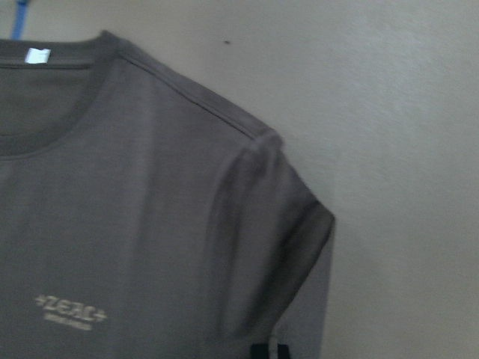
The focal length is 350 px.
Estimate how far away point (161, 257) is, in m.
0.24
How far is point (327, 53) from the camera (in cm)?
25.1
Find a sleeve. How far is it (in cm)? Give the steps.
Position in the image: (268, 252)
Endpoints: (208, 241), (330, 253)
Apparent size = sqrt((330 - 208)^2 + (253 - 241)^2) = 123 px
Real size ≈ 8.2 cm
Distance from the camera = focal length * real size / apparent size = 350 * 8.2 / 123 = 23.3 cm
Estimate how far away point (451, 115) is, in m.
0.23
